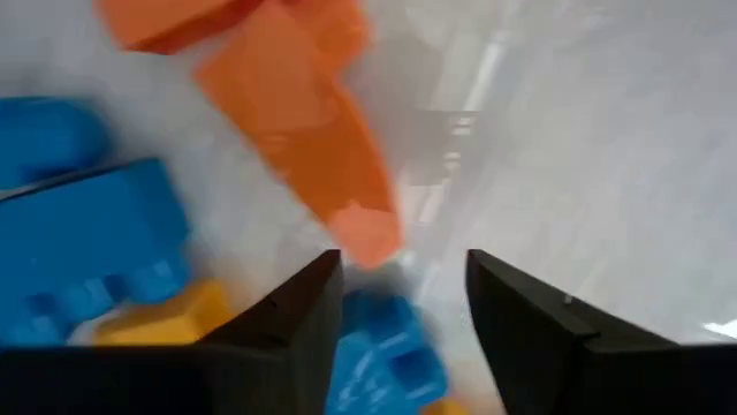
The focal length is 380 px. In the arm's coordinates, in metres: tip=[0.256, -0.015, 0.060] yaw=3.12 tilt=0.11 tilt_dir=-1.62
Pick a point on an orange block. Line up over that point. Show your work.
Orange block: pixel (311, 127)
Spot straight below the gripper: (395, 230)
Gap right in the picture ~ -0.030 m
Gap up in the picture ~ 0.039 m
Picture right, in the arm's axes = (cos(yaw), sin(yaw)) = (cos(3.12), sin(3.12)) = (-1.000, 0.022)
Picture up, in the arm's axes = (-sin(yaw), cos(yaw)) = (-0.022, -1.000)
Move = gap right * picture right + gap up * picture up = -0.030 * (-1.000, 0.022) + 0.039 * (-0.022, -1.000) = (0.029, -0.040) m
Target = tip + move = (0.256, -0.015) + (0.029, -0.040) = (0.285, -0.055) m
Distance to move = sqrt(0.029**2 + (-0.040)**2) = 0.049 m
Already lined up (within 0.02 m)? 0.049 >= 0.02, so no
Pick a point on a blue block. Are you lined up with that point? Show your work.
Blue block: pixel (386, 357)
Spot straight below the gripper: (395, 230)
Gap right in the picture ~ -0.003 m
Gap up in the picture ~ -0.062 m
Picture right, in the arm's axes = (cos(yaw), sin(yaw)) = (cos(3.12), sin(3.12)) = (-1.000, 0.022)
Picture up, in the arm's axes = (-sin(yaw), cos(yaw)) = (-0.022, -1.000)
Move = gap right * picture right + gap up * picture up = -0.003 * (-1.000, 0.022) + (-0.062) * (-0.022, -1.000) = (0.004, 0.062) m
Target = tip + move = (0.256, -0.015) + (0.004, 0.062) = (0.260, 0.047) m
Distance to move = sqrt(0.004**2 + 0.062**2) = 0.062 m
Lined up (within 0.02 m)? 0.062 >= 0.02, so no
